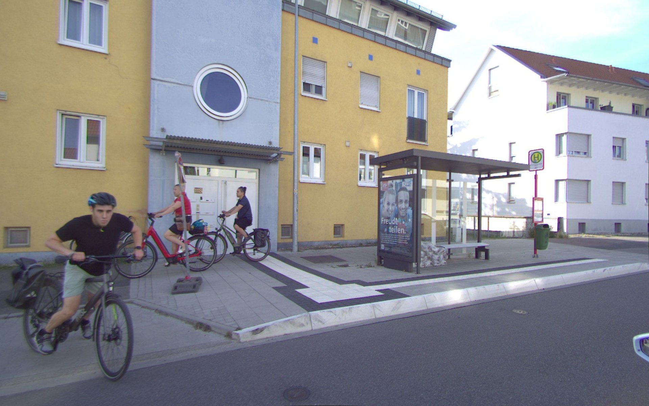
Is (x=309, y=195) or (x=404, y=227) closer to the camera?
(x=404, y=227)

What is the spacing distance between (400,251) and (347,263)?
1.40m

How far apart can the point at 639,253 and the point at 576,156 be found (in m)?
11.9

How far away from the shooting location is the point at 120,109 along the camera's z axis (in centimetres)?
847

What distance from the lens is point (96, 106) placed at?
26.9 ft

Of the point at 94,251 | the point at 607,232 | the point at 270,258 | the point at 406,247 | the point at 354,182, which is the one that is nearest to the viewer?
the point at 94,251

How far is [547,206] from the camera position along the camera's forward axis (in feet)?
69.3

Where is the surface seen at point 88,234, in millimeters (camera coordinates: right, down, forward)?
(-2271, 272, 3174)

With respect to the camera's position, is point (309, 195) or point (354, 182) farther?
point (354, 182)

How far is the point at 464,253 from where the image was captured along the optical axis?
32.7ft

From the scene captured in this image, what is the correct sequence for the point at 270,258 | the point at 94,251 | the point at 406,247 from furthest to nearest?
the point at 270,258 > the point at 406,247 > the point at 94,251

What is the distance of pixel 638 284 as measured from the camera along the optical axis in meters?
6.72

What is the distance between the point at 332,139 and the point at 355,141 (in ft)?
3.34

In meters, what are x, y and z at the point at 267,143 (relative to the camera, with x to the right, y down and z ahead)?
(-1.58, -1.58, 8.86)

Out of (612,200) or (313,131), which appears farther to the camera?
(612,200)

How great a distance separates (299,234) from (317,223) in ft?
2.47

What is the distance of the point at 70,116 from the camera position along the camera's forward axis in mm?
8157

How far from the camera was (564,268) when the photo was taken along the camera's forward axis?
7486 millimetres

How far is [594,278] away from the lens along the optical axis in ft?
23.9

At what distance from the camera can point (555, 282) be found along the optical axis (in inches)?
271

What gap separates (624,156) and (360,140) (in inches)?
810

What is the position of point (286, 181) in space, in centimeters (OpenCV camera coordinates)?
(-131, -75, 1082)

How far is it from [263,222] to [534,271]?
6962 mm
